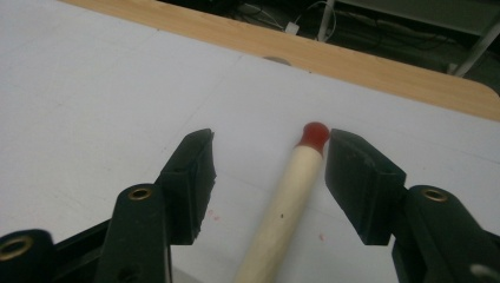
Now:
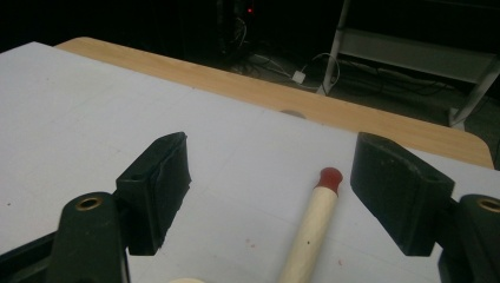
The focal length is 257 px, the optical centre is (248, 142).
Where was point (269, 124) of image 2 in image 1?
[246, 72]
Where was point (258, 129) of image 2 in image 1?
[233, 78]
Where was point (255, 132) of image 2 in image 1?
[228, 82]
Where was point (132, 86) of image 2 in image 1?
[83, 27]
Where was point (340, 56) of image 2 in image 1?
[337, 4]
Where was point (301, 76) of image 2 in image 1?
[294, 28]
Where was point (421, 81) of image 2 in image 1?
[422, 35]
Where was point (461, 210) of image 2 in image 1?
on the gripper
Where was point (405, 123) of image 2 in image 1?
[406, 72]
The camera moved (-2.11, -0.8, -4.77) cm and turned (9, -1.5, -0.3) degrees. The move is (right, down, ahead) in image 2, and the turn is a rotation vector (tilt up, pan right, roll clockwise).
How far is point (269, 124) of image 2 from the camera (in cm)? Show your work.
In image 1: (246, 72)
Lens distortion: small
With the camera's turn undone = (246, 72) rotated by (-9, 1.5, 0.3) degrees = (253, 114)
Disparity in x = 253 - 269 = -16 px
Pixels from centre = 253 - 248 = 5 px
Depth = (focal length · move right - pixels from centre · move ahead) / disparity = (257 · (-2.11) - 5 · (-4.77)) / (-16) = (-542.27 - (-23.85)) / (-16) = -518.42 / (-16) = 32.4 cm
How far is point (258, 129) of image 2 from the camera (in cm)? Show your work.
In image 1: (233, 78)
Lens distortion: small
With the camera's turn undone = (233, 78) rotated by (-9, 1.5, 0.3) degrees = (240, 120)
Disparity in x = 240 - 258 = -18 px
Pixels from centre = 240 - 248 = -8 px
Depth = (focal length · move right - pixels from centre · move ahead) / disparity = (257 · (-2.11) - (-8) · (-4.77)) / (-18) = (-542.27 - 38.16) / (-18) = -580.43 / (-18) = 32.2 cm
